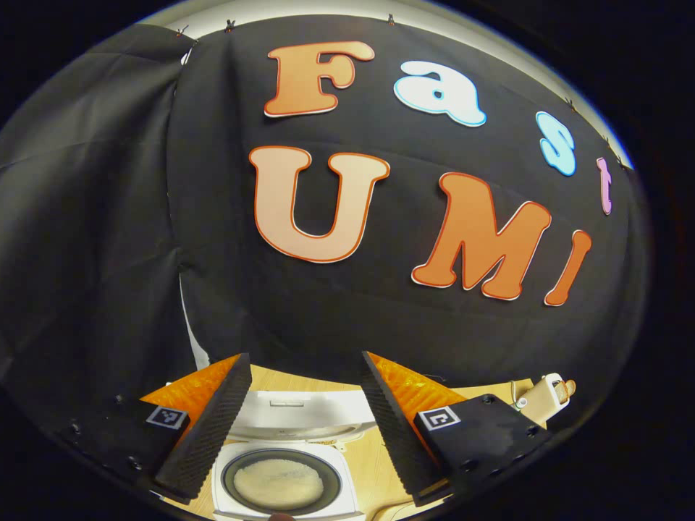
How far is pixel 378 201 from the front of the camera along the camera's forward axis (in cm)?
48.8

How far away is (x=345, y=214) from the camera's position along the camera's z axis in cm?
51.1

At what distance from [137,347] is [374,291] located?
0.743 m

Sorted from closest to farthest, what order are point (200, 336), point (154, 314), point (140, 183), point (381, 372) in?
point (381, 372), point (140, 183), point (154, 314), point (200, 336)

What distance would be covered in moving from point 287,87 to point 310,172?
0.878 ft

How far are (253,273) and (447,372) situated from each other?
0.733 m

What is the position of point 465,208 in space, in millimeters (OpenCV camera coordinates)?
(267, -127, 457)

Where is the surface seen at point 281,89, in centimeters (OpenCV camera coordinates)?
(-13.4, -47.7, 40.0)

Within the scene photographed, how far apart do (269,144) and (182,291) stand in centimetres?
64.8

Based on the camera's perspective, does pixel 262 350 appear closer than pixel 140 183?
No

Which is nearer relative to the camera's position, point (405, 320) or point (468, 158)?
point (468, 158)

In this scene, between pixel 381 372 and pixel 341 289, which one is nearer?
pixel 381 372

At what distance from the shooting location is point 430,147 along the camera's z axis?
0.422m

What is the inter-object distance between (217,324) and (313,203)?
0.649 meters

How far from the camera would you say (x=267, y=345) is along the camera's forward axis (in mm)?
755

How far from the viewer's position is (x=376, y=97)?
1.280 feet

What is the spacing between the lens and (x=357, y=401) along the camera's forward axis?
0.560 ft

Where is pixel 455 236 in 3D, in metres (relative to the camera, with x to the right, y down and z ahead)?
(0.248, -0.060, 0.485)

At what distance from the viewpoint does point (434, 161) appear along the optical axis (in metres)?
0.433

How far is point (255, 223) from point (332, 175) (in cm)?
25.4

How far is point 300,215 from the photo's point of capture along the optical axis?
1.759 ft

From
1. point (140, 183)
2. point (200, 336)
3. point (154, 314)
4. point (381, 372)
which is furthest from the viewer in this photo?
point (200, 336)

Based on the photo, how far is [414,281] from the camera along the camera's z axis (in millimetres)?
541
